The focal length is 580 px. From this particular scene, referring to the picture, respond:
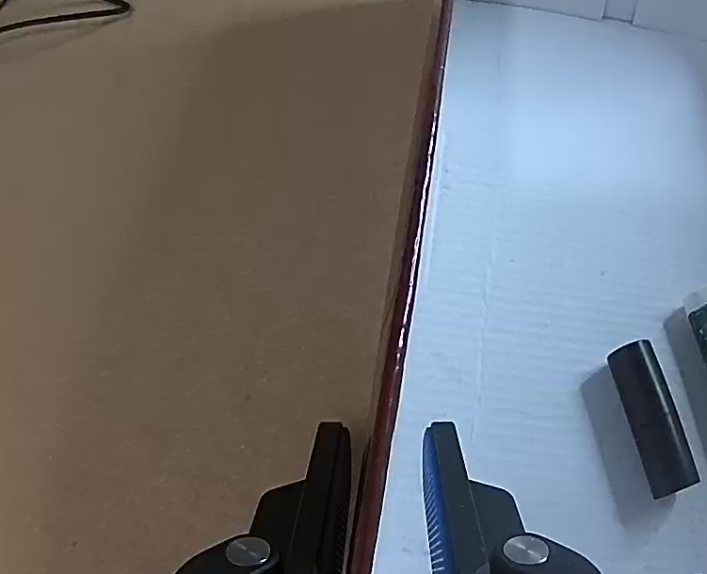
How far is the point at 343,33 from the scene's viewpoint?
0.909 feet

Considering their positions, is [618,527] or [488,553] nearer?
[488,553]

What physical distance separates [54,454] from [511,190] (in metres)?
0.203

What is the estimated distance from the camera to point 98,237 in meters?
0.228

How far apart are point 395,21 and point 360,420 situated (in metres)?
0.206

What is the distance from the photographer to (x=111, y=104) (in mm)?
266

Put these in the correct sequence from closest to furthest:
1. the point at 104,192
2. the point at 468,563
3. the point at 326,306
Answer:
1. the point at 468,563
2. the point at 326,306
3. the point at 104,192

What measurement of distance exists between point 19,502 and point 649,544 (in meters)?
0.221

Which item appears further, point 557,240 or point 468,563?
point 557,240

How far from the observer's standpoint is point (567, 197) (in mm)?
220

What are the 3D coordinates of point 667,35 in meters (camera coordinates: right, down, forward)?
(0.174, -0.143, 0.268)

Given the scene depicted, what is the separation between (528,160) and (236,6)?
0.615ft

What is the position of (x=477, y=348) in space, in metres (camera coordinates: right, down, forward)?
(0.042, 0.021, 0.193)

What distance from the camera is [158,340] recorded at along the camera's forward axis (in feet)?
0.672

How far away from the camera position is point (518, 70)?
10.05 inches

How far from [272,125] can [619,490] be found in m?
0.202

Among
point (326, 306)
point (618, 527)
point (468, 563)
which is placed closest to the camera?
point (468, 563)

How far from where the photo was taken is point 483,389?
0.187 metres

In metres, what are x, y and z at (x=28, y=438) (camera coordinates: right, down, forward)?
(-0.124, 0.056, 0.190)

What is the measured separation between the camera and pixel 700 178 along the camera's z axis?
0.729 feet

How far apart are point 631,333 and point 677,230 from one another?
5.5 cm

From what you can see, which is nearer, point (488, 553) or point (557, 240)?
point (488, 553)

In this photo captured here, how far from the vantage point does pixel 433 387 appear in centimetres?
18.8
